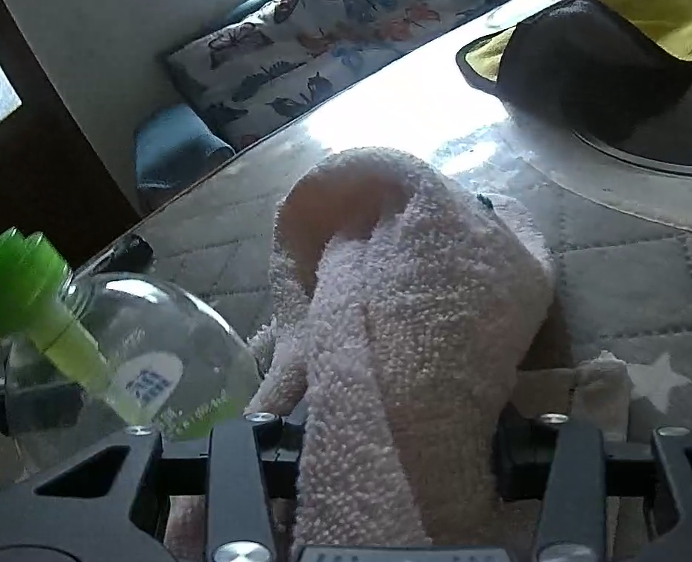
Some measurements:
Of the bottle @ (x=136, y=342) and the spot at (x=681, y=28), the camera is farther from the spot at (x=681, y=28).
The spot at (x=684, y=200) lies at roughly 20.9 cm from the camera.
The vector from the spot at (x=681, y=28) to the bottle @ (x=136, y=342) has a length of 40.8 cm.
